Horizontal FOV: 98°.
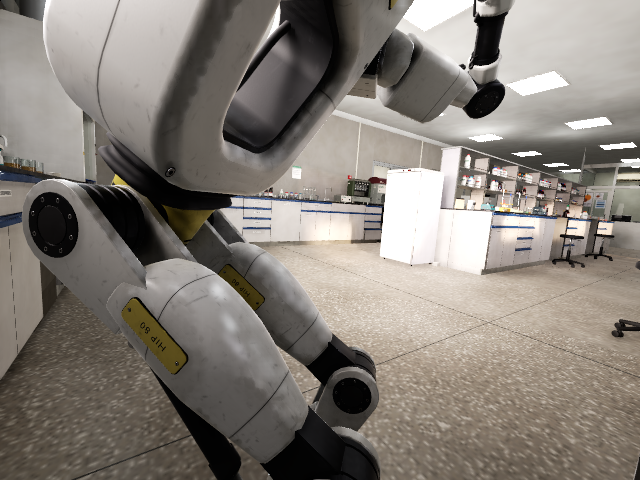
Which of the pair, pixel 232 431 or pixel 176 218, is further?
pixel 176 218

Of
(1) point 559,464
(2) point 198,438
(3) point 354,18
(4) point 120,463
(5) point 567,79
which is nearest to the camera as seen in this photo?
(2) point 198,438

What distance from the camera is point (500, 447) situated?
0.995m

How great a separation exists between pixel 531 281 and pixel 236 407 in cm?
440.0

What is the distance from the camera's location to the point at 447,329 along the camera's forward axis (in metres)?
1.969

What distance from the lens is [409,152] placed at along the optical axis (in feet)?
25.691

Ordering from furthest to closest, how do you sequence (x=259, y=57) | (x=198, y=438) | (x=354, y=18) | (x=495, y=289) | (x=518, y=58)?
(x=518, y=58)
(x=495, y=289)
(x=259, y=57)
(x=354, y=18)
(x=198, y=438)

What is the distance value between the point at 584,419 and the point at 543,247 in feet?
15.136

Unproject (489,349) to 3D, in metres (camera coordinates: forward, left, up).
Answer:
(1.716, -1.041, -0.673)

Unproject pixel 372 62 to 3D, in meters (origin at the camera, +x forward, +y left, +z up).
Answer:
(0.572, -0.107, 0.363)

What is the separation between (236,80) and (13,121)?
143.72 inches

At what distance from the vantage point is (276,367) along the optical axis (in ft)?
1.070

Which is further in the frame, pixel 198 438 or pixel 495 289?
pixel 495 289

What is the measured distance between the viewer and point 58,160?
2742 millimetres

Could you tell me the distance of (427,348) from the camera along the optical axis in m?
1.677

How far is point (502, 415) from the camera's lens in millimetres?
1155

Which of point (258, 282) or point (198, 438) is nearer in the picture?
point (198, 438)

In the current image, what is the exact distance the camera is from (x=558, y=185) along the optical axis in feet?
21.702

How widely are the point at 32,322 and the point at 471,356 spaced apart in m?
2.322

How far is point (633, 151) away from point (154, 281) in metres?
12.253

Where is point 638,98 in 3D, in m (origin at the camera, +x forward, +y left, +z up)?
(4.642, -5.291, 2.350)

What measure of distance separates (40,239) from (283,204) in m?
4.745

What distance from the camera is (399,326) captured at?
1.965 m
